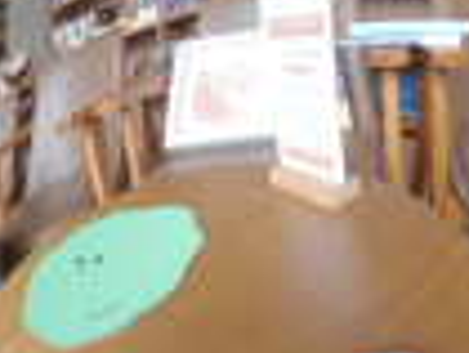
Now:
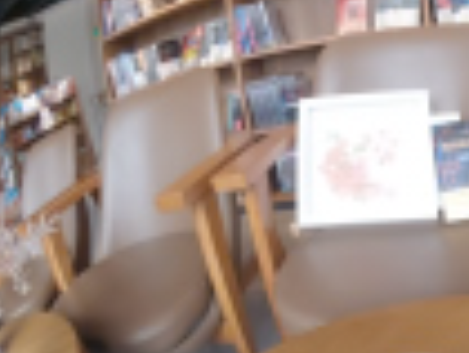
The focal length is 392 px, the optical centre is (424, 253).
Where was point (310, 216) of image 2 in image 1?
[176, 138]
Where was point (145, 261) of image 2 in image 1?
[56, 191]
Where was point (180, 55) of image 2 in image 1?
[114, 20]
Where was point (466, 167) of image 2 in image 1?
hidden
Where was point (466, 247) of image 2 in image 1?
hidden
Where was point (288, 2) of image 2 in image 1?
out of view
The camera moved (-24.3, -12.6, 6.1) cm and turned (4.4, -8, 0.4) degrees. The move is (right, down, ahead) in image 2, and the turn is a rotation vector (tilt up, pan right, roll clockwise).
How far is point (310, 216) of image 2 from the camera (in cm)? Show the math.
Same point in image 1: (176, 138)
Lens distortion: too large to triangulate
Depth ≈ 80.8 cm
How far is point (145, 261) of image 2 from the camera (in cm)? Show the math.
Same point in image 1: (56, 191)
Lens distortion: too large to triangulate
Depth ≈ 77.6 cm
